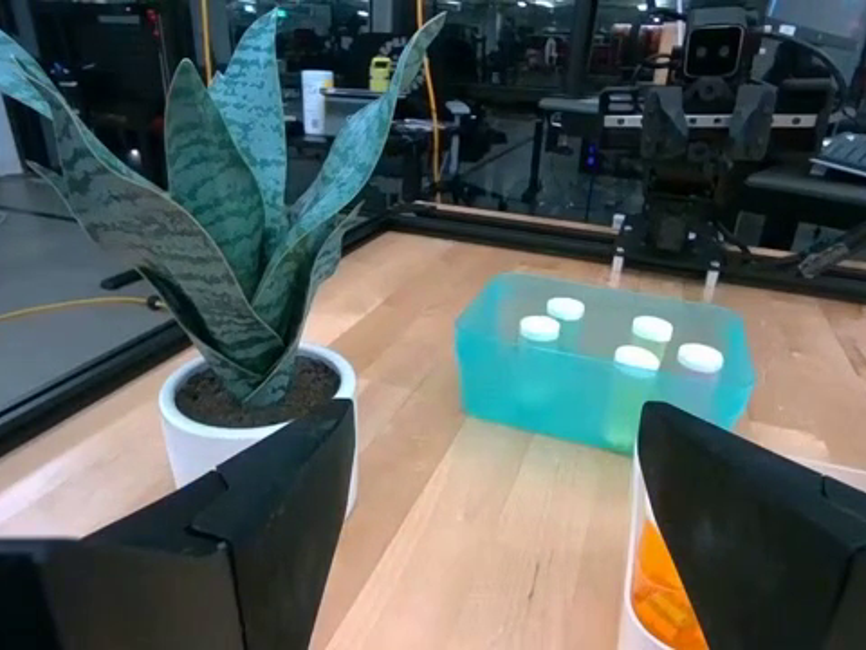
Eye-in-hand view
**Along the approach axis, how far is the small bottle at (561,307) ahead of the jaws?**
32.1 centimeters

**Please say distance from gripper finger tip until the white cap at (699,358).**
31.7 centimeters

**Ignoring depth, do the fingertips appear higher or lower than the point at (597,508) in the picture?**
higher

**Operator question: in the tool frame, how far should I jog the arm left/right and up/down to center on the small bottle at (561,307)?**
right: 7.6 centimeters, down: 7.8 centimeters

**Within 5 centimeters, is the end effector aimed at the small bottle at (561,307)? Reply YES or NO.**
NO

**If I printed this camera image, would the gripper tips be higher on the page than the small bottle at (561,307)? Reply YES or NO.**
NO

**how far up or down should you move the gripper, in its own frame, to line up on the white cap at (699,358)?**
down: 9.3 centimeters

